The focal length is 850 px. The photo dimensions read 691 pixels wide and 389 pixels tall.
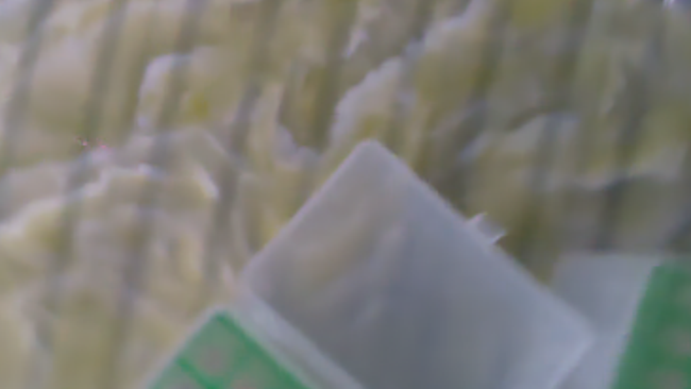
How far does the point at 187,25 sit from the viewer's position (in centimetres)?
45.6

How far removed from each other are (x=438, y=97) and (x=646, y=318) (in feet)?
0.584

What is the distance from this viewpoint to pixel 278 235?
453 millimetres

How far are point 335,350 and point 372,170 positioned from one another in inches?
3.85

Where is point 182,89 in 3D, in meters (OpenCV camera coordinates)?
(-0.087, -0.056, 0.454)

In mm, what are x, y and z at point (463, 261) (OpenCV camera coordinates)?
(63, 36, 457)

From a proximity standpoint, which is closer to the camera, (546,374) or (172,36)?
(546,374)

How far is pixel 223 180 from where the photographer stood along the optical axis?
1.487 feet

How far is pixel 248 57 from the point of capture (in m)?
0.457

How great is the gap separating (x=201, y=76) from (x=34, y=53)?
0.294 ft

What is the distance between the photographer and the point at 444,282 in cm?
45.5

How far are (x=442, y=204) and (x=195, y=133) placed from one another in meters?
0.138

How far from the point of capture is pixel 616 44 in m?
0.467

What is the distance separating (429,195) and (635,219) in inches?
4.29

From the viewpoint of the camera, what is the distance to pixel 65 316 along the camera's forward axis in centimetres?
44.6

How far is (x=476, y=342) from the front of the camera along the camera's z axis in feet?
1.485

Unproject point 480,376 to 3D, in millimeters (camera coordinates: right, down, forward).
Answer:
(71, 96, 451)

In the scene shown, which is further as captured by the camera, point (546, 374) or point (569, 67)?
point (569, 67)

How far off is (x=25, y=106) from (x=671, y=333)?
1.091 ft

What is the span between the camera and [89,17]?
454 mm
